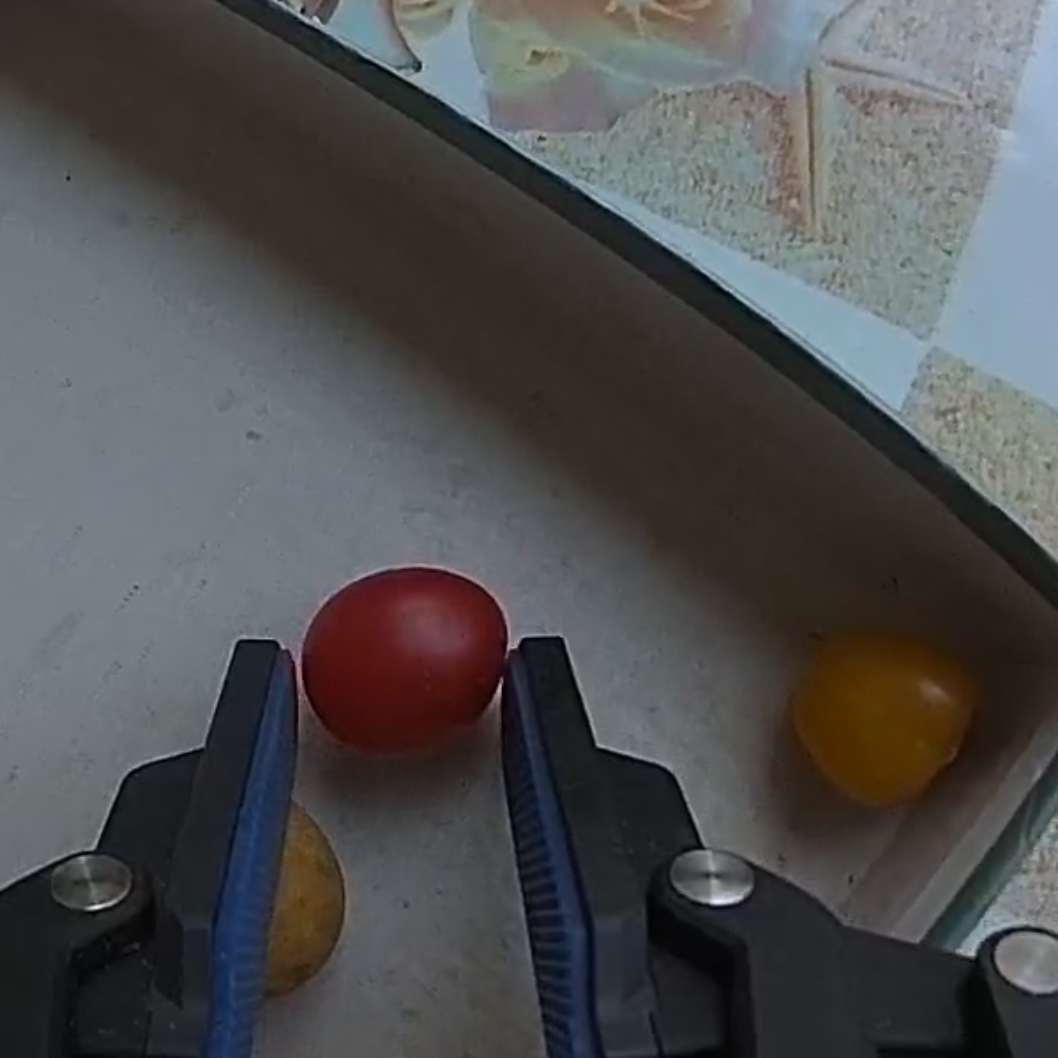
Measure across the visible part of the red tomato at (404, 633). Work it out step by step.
Actual span ≈ 2.1 cm
Edges: (404, 567), (404, 751)
Span in pixels = 751 - 567 = 184 px
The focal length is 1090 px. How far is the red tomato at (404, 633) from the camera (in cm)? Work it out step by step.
Depth = focal length × actual span / span in pixels = 1090 × 2.1 / 184 = 12.4 cm
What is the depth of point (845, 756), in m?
0.113
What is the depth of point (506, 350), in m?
0.142
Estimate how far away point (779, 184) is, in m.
0.143
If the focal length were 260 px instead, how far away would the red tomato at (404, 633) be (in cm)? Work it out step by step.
Depth = focal length × actual span / span in pixels = 260 × 2.1 / 184 = 3.0 cm
